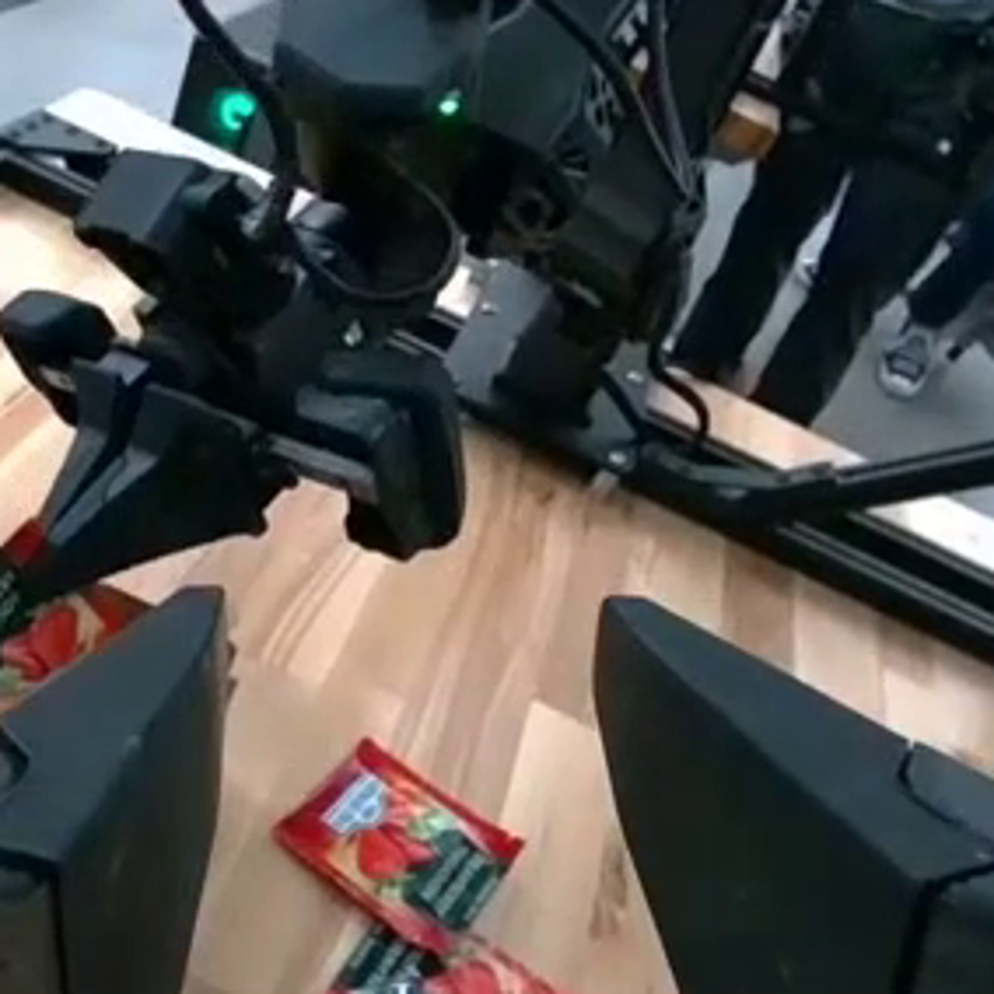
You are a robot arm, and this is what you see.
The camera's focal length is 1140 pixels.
**Question:** Before I do anything, I need to know how wide the strawberry tea sachet at pixel (x=400, y=845) is.
a. 2 in
b. 1 in
c. 5 in
d. 3 in
**Answer:** d

